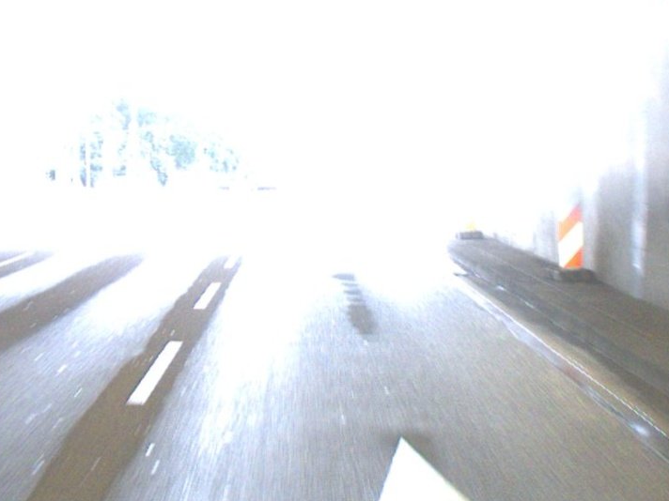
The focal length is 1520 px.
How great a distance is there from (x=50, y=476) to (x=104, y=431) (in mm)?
1320

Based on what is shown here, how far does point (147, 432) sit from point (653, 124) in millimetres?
7806

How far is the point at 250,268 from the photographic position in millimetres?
20376

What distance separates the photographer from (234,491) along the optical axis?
23.0ft

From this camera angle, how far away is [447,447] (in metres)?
8.05

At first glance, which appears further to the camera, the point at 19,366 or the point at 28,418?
the point at 19,366

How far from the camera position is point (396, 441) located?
27.0 feet

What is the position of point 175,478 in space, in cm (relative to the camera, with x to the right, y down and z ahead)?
(-76, 104, 737)

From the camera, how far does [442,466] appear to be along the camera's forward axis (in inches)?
298

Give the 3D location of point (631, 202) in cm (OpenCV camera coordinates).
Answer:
(309, -48, 1575)

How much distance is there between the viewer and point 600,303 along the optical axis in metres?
14.1

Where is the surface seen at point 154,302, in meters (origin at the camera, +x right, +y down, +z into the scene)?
(-1.90, 0.52, 16.10)

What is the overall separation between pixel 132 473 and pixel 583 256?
10928 mm

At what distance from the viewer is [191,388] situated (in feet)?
33.4

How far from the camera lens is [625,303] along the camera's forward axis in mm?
13950

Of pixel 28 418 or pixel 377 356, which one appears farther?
pixel 377 356

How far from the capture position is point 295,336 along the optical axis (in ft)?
42.3

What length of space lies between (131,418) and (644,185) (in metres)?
7.84

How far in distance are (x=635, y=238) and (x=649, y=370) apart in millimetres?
5020

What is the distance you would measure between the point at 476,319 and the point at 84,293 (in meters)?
5.05
